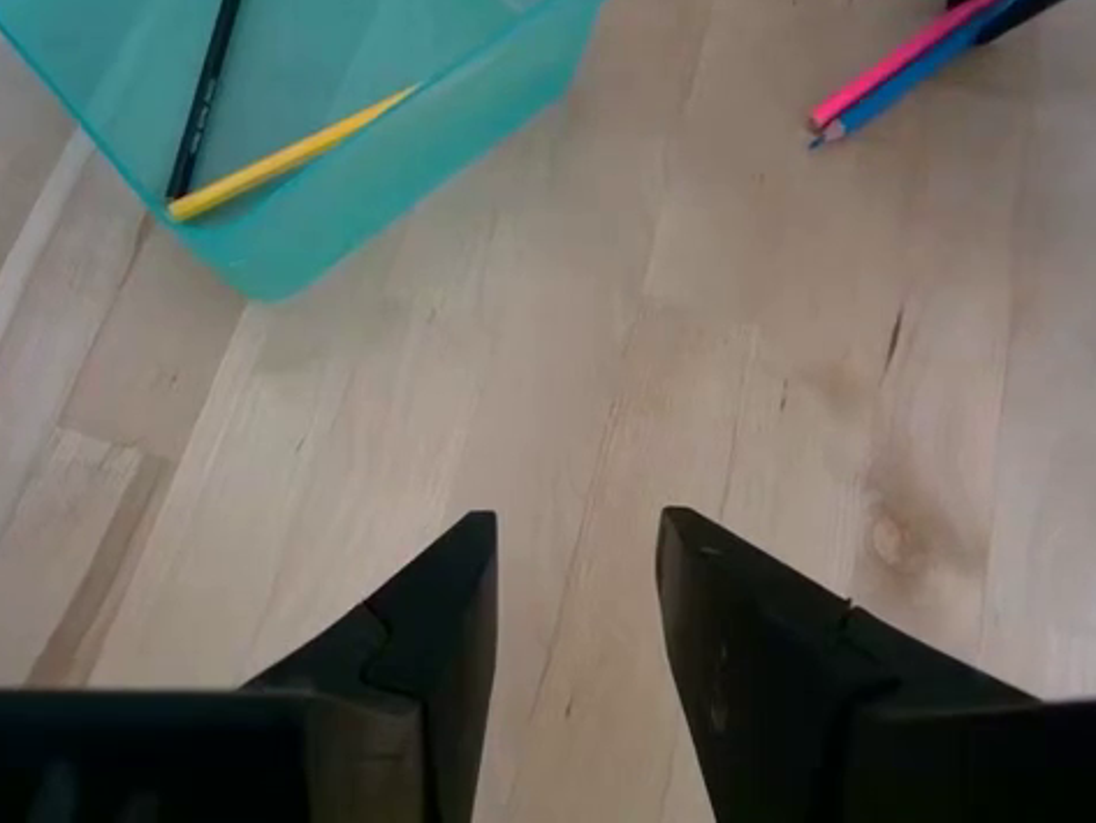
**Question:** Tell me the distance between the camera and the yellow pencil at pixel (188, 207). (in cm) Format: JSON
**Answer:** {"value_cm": 28.8}

